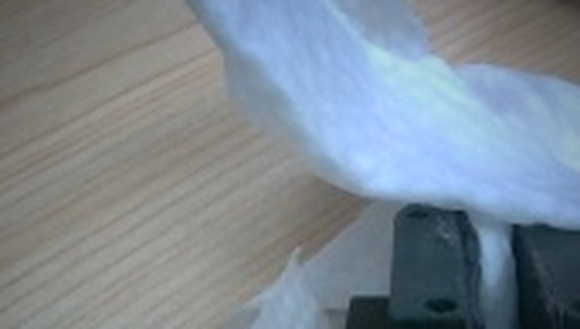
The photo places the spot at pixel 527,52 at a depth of 14 cm.
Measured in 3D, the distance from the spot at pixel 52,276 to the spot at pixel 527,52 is 9 cm.
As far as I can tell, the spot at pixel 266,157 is 13 cm from the camera.
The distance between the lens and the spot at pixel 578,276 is 7 cm.
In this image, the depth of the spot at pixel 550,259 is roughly 7 cm.
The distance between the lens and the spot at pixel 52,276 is 12 cm.
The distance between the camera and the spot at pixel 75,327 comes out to 11 cm.
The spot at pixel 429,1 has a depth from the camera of 15 cm.
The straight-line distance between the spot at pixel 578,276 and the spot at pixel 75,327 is 8 cm.
